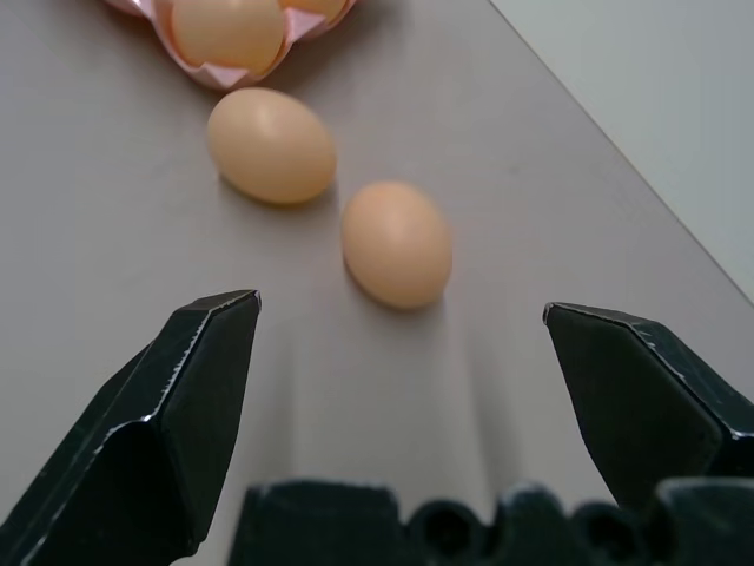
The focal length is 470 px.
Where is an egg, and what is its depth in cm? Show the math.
Position in the image: (396, 238)
Edge pixels: (397, 182), (397, 308)
Size in the image = 308 - 182 = 126 px
Real size ≈ 4.5 cm
Distance = focal length × real size / size in the image = 470 × 4.5 / 126 = 16.8 cm
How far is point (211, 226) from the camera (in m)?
0.169
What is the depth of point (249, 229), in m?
0.173
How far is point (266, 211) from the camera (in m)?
0.177
